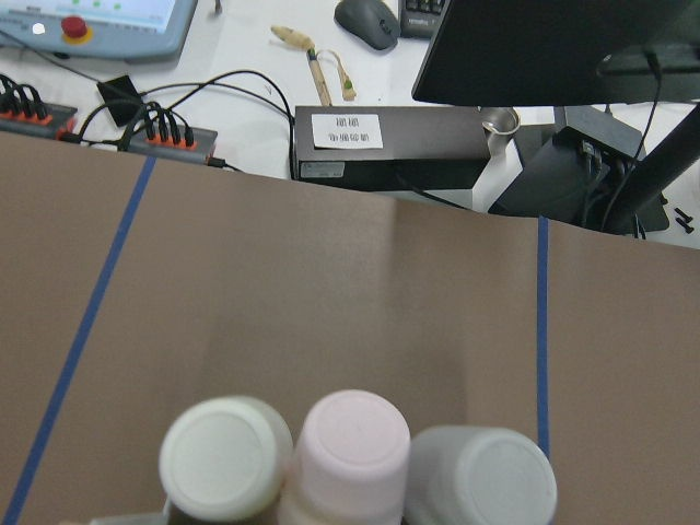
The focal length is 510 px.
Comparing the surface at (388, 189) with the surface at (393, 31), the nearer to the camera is the surface at (388, 189).
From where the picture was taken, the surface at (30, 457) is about 37.9 centimetres away.
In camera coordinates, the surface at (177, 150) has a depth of 59.0 centimetres.
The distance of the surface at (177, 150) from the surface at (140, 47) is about 17.3 centimetres.
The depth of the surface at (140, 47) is 65.2 centimetres.
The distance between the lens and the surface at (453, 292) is 47.7 centimetres.
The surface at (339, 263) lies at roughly 47.7 centimetres from the camera.
